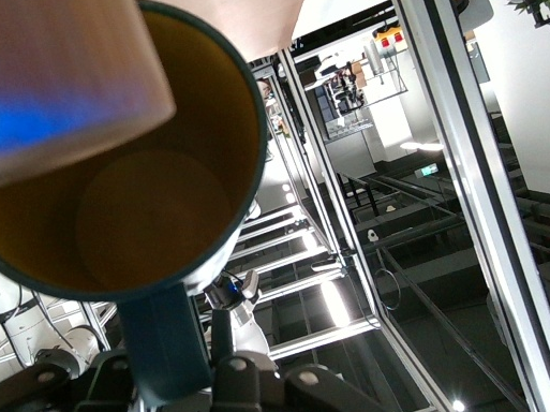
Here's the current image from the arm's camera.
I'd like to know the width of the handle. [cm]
About 1.9 centimetres.
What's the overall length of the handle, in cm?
About 2.7 centimetres.
